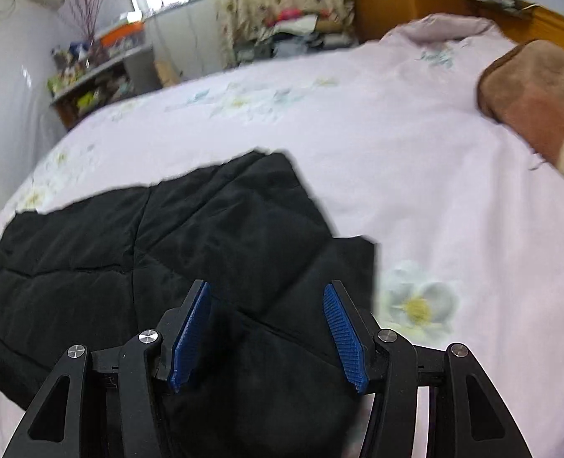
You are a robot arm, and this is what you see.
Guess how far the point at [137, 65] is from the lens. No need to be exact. about 116 centimetres
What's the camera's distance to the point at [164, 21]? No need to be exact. about 118 centimetres
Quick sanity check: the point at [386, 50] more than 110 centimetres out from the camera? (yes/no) no
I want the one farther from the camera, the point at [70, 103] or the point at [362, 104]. the point at [70, 103]
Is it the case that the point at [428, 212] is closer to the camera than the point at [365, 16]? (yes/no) yes
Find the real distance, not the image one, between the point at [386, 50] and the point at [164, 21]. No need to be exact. about 147 centimetres
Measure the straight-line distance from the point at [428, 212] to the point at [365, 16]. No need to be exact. about 157 centimetres
